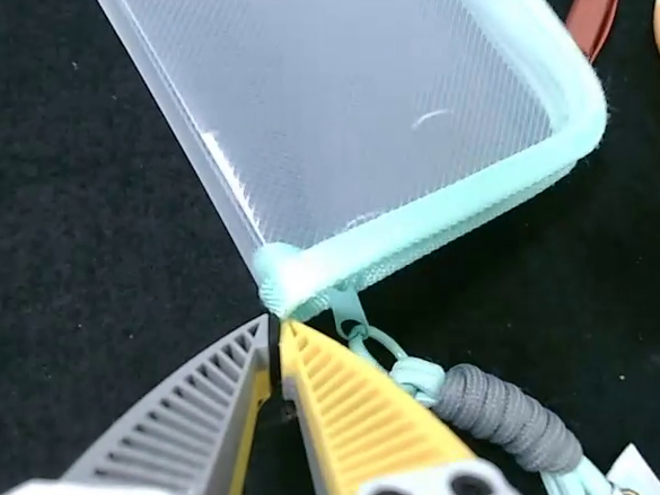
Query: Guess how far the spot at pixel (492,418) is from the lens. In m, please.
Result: 0.133
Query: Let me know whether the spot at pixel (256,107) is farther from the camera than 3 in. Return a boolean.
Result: True
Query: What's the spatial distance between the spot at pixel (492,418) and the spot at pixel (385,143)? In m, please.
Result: 0.084
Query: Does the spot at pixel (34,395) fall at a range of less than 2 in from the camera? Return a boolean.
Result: False
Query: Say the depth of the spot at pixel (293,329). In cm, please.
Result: 11.9
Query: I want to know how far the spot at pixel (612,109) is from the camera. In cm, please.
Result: 17.7
